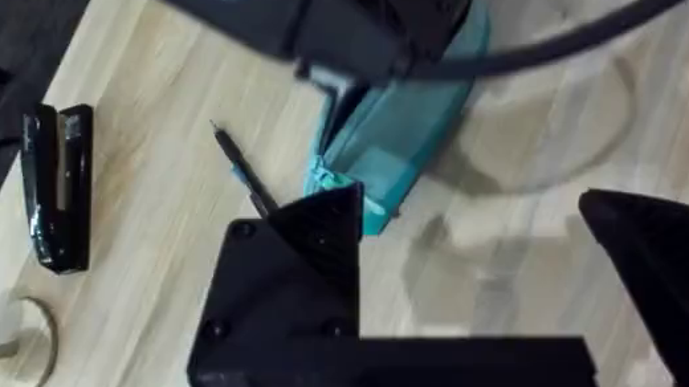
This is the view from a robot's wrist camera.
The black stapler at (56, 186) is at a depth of 49.9cm.
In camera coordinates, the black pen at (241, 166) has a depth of 46.3cm.
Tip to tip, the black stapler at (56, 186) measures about 16.7cm.
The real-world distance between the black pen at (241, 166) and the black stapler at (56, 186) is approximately 20.5cm.
